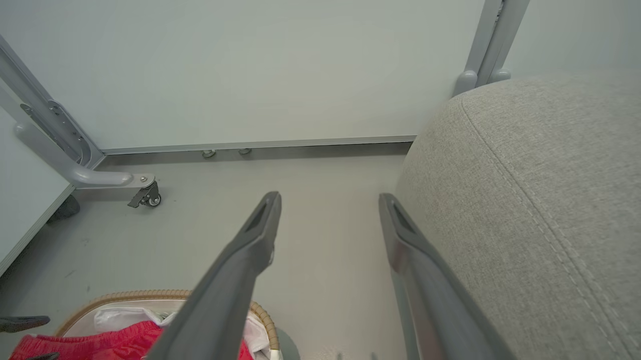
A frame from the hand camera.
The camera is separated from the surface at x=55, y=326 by 429 mm.
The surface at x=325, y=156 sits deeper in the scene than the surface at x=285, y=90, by 162 mm.
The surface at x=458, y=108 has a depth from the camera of 257 mm.
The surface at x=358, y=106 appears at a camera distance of 560 mm.
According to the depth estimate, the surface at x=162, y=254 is 522 mm from the camera.
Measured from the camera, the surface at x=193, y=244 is 533 mm away.
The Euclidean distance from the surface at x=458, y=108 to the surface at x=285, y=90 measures 376 mm.
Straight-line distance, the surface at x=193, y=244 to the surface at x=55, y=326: 282 mm.
